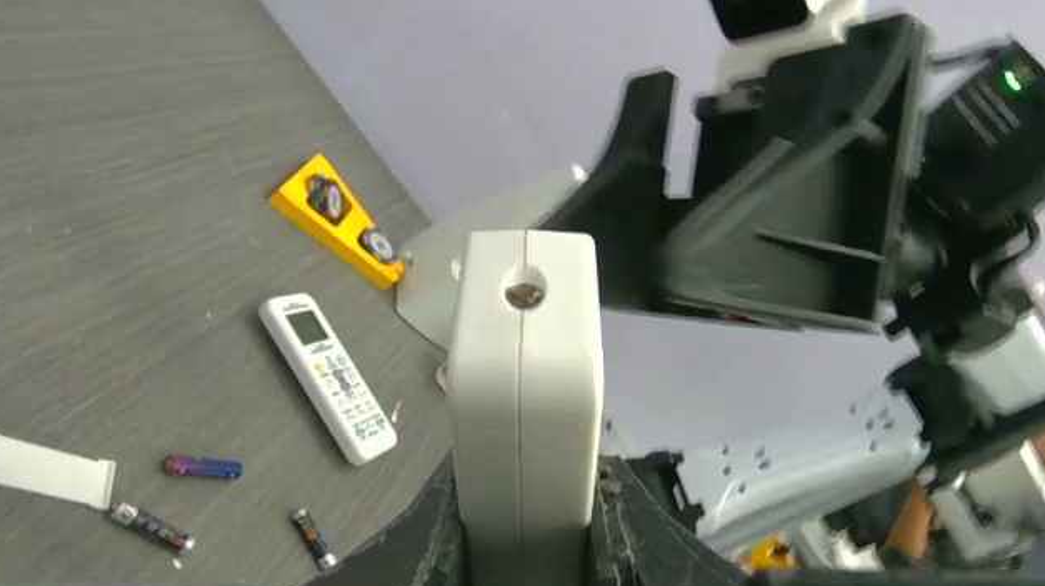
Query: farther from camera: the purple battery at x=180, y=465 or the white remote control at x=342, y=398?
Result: My answer is the white remote control.
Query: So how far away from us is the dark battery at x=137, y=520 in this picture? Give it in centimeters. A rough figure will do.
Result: Roughly 36 cm from the viewpoint.
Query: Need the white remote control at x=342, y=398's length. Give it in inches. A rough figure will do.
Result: That's around 5 in.
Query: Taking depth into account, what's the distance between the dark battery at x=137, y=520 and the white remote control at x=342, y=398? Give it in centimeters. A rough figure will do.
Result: approx 17 cm
